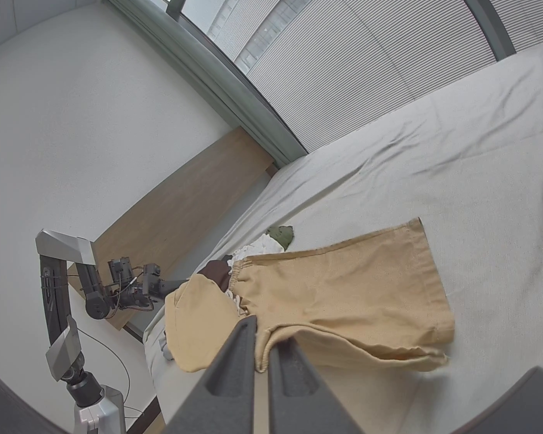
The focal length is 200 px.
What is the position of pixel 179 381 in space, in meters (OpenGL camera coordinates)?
(-0.230, -0.426, -0.394)

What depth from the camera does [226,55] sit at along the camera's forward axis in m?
1.210

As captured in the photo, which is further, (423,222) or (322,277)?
(322,277)

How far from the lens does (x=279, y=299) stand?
406 millimetres

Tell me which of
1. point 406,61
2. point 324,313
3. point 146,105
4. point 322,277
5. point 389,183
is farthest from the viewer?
point 146,105

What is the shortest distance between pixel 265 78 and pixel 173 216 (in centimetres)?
110.8

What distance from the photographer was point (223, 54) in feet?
3.935

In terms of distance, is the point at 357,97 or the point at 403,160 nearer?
the point at 403,160

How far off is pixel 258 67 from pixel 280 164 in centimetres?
72.8

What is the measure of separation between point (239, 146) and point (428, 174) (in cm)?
124.9

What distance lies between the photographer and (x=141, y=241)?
3.013 ft

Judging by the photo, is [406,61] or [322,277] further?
[406,61]

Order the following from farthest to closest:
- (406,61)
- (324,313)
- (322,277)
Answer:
(406,61) > (322,277) > (324,313)

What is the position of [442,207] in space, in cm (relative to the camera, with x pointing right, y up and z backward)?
(30.9, 1.6, -29.8)

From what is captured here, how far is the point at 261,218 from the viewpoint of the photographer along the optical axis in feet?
3.096

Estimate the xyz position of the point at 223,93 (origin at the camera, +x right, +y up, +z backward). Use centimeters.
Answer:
(-33.6, 88.1, -125.9)

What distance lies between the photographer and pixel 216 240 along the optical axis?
1.159 meters

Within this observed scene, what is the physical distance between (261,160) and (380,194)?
1.136 meters

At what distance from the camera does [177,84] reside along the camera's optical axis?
1251 millimetres

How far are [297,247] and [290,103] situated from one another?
3.700 feet

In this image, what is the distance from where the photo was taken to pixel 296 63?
105.6 centimetres

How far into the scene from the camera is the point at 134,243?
89.5cm

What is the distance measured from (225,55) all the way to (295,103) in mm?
653
